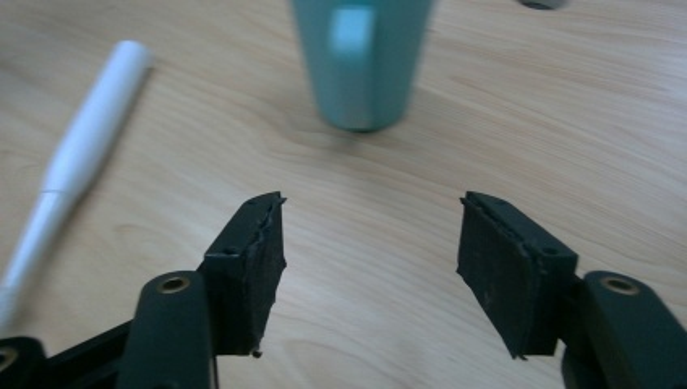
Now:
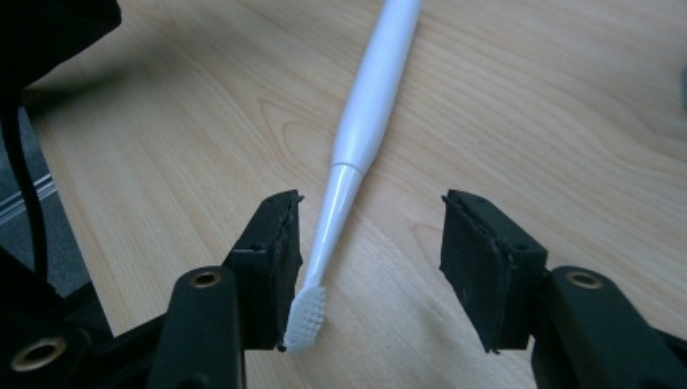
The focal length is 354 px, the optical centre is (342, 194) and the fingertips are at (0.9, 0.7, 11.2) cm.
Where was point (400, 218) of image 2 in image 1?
[109, 223]
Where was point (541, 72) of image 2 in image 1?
[234, 96]
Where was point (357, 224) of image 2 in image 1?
[67, 236]
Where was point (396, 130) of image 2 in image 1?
[116, 157]
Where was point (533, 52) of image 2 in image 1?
[233, 82]
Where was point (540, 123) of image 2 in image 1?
[224, 135]
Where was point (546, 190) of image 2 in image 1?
[218, 182]
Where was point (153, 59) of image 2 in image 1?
out of view
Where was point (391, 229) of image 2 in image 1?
[99, 233]
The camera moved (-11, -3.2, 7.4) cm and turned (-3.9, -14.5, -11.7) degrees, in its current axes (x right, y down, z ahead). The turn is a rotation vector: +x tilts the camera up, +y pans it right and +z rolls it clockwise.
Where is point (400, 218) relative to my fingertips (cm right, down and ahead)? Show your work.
Same point in image 1: (109, 223)
Lens distortion: small
With the camera's turn undone = (109, 223) rotated by (3.9, 14.5, 11.7) degrees = (222, 163)
Shift in x = 222 − 400 = -178 px
Pixels from centre = 222 − 342 = -120 px
Depth = (focal length × move right − pixels from centre × move ahead) ÷ shift = (354 × (-11) − (-120) × 7.4) ÷ (-178) = (-3894 − (-888)) ÷ (-178) = -3006 ÷ (-178) = 16.9 cm
Right of the camera = (x − centre x) × depth ÷ focal length = (400 − 342) × 16.9 ÷ 354 = 2.8 cm
Down from the camera = (y − centre y) × depth ÷ focal length = (218 − 194) × 16.9 ÷ 354 = 1.1 cm
From the fingertips = (right, down, depth) − fingertips = (2.8, 1.1, 16.9) − (0.9, 0.7, 11.2) = (1.9, 0.4, 5.7) cm
Would the fingertips close on that exact spot? no
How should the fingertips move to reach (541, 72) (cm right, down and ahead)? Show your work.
Same point in image 1: (234, 96)
Lens distortion: small
With the camera's turn undone = (234, 96) rotated by (3.9, 14.5, 11.7) degrees = (349, 63)
Shift in x = 349 − 541 = -192 px
Pixels from centre = 349 − 342 = 7 px
Depth = (focal length × move right − pixels from centre × move ahead) ÷ shift = (354 × (-11) − 7 × 7.4) ÷ (-192) = (-3894 − 51.8) ÷ (-192) = -3945.8 ÷ (-192) = 20.6 cm
Right of the camera ≈ 11.8 cm
Down from the camera ≈ -7.1 cm
From the fingertips = (right, down, depth) − fingertips = (11.8, -7.1, 20.6) − (0.9, 0.7, 11.2) = (10.9, -7.8, 9.4) cm
Would the fingertips close on that exact spot? no
